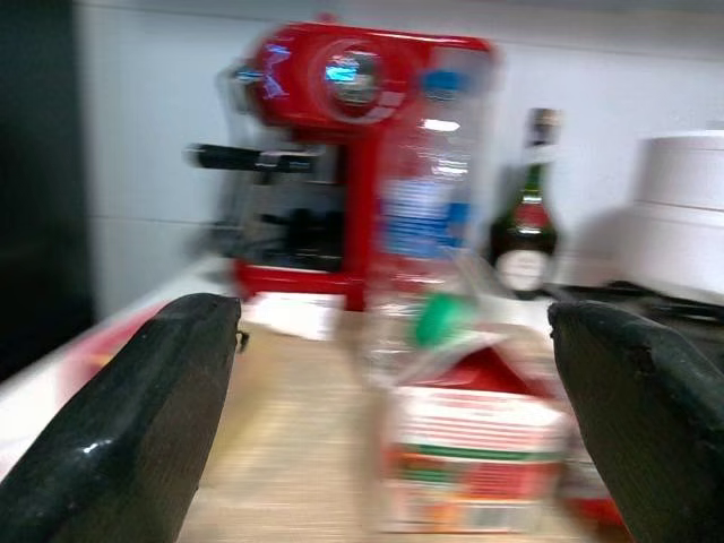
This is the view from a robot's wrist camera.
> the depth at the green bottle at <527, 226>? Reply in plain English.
It's 586 mm away.
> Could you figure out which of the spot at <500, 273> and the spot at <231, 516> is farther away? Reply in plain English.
The spot at <500, 273>.
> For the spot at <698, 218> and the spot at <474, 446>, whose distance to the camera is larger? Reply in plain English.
Probably the spot at <698, 218>.
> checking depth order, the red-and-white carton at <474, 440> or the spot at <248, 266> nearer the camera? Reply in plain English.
The red-and-white carton at <474, 440>, it seems.
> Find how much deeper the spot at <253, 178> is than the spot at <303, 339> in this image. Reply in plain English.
It's 70 mm farther away.
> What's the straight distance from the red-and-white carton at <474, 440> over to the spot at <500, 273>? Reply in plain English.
441 mm or so.
